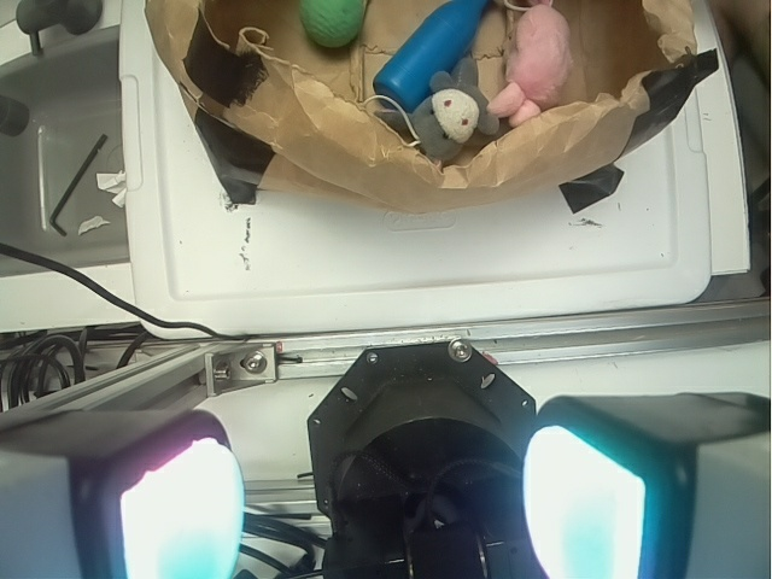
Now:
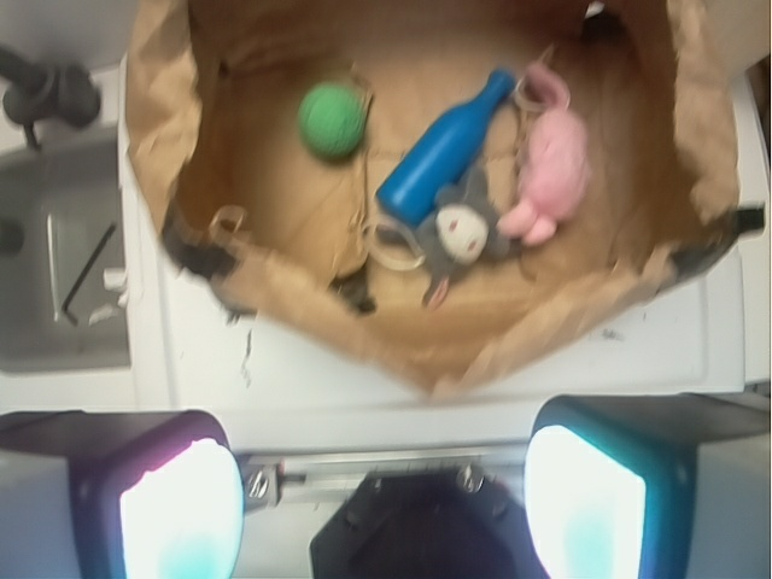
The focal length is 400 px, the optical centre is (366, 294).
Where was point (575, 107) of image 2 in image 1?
[558, 9]
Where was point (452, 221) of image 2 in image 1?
[447, 99]
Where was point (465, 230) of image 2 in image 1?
[458, 106]
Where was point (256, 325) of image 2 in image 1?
[256, 209]
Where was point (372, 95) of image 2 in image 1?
out of view
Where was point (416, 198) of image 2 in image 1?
[413, 81]
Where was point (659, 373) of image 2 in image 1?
[628, 258]
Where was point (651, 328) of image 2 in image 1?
[622, 217]
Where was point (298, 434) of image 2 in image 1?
[295, 316]
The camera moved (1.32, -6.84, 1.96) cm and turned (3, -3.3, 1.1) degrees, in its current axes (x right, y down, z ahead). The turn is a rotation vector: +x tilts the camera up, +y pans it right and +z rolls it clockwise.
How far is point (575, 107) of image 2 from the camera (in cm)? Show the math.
Same point in image 1: (558, 9)
Lens distortion: too large to triangulate
Depth ≈ 25.1 cm
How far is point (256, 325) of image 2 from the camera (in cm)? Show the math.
Same point in image 1: (256, 209)
Lens distortion: small
With the camera's turn undone = (256, 209) rotated by (-3, 3.3, -1.1) degrees = (280, 234)
Shift in y = 234 − 325 = -91 px
Pixels from centre = 234 − 294 = -60 px
Depth = (focal length × move down − pixels from centre × move ahead) ÷ shift = (400 × (-6.84) − (-60) × 1.96) ÷ (-91) = (-2736 − (-117.6)) ÷ (-91) = -2618.4 ÷ (-91) = 28.8 cm
